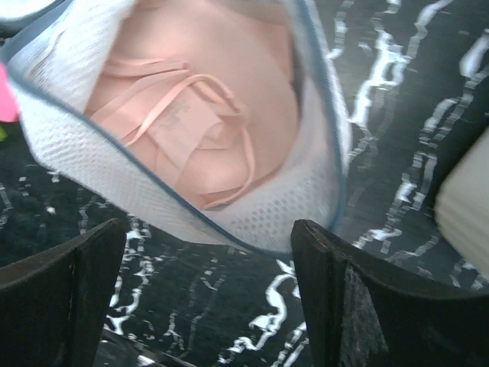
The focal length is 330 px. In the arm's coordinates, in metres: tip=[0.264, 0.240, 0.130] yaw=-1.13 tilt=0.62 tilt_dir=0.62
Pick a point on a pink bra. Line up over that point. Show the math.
Pink bra: pixel (192, 99)
Where the gripper would land: (230, 172)
Offset right in the picture ≈ -0.027 m
Offset up in the picture ≈ 0.054 m
Picture right, in the arm's axes = (cos(yaw), sin(yaw)) = (cos(-1.13), sin(-1.13)) = (0.427, -0.904)
Picture up, in the arm's axes = (-sin(yaw), cos(yaw)) = (0.904, 0.427)
Move = offset right × picture right + offset up × picture up = -0.027 × (0.427, -0.904) + 0.054 × (0.904, 0.427) = (0.037, 0.047) m
Target = tip + move = (0.264, 0.240) + (0.037, 0.047) = (0.301, 0.287) m
Distance to move = √(0.037² + 0.047²) = 0.060 m
Lined up before the move (within 0.02 m)? 0.060 ≥ 0.02, so no
